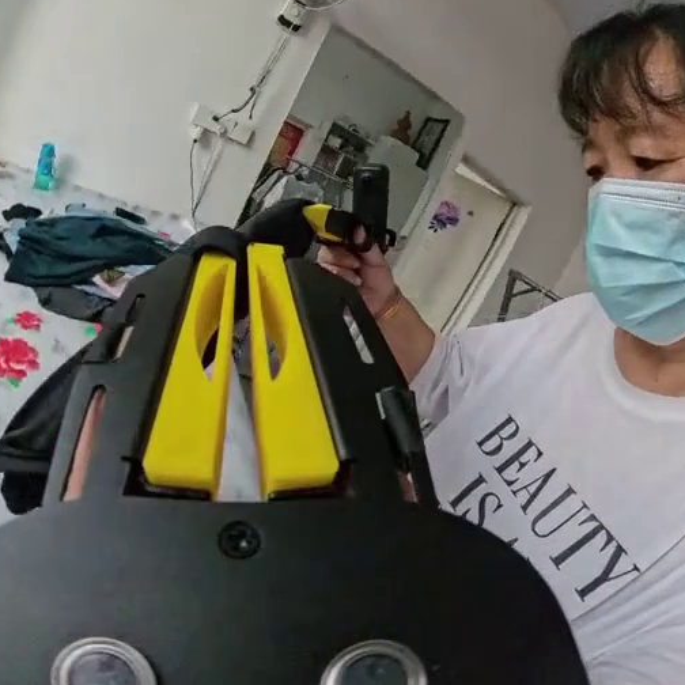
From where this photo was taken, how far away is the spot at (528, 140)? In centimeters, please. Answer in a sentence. The z-distance from the camera to the spot at (528, 140) is 277.2 cm.
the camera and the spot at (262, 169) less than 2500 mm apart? Yes
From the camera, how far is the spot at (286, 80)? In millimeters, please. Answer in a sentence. The depth of the spot at (286, 80) is 1652 mm.
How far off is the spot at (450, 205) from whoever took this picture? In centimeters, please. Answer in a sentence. From the viewpoint of this photo, the spot at (450, 205) is 312.0 cm away.
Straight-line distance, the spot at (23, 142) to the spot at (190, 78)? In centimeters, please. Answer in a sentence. Measured point to point, the spot at (23, 142) and the spot at (190, 78) are 95.0 cm apart.
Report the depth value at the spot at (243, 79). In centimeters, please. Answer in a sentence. The spot at (243, 79) is at a depth of 156.2 cm.
